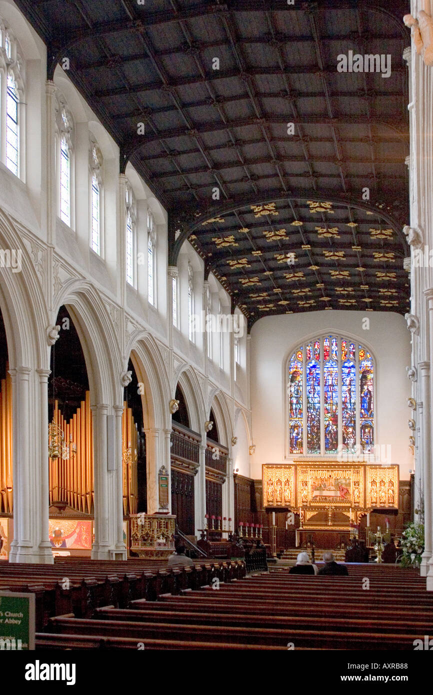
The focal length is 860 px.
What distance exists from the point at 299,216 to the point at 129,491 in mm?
9056

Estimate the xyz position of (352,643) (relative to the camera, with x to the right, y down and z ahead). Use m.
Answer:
(0.76, 1.66, 4.84)

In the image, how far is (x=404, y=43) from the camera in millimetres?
14875

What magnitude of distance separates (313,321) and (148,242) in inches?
529

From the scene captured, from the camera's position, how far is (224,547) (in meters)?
23.5

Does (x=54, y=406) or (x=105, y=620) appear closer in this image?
(x=105, y=620)

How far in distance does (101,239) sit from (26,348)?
16.7ft

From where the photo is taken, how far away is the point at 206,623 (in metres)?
5.74

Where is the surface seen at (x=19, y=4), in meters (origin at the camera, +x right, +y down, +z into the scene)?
(-3.26, -5.67, 14.20)

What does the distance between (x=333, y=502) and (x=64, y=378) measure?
14.8 metres

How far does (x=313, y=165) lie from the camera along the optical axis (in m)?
20.6

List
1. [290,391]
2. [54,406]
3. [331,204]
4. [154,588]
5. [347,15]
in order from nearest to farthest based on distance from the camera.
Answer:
[154,588], [347,15], [54,406], [331,204], [290,391]

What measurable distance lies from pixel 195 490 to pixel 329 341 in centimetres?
1091

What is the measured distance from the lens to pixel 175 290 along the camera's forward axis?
79.7 ft

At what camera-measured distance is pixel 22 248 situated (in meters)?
13.8

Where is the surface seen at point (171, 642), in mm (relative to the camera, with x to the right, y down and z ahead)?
(-242, 1592, 4641)

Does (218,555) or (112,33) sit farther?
(218,555)

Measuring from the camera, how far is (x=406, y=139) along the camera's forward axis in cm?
1802

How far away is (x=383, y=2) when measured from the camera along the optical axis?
13547 millimetres

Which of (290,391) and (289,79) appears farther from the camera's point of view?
(290,391)

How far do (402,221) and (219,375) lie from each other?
9745 mm

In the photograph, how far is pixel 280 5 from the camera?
1409 cm
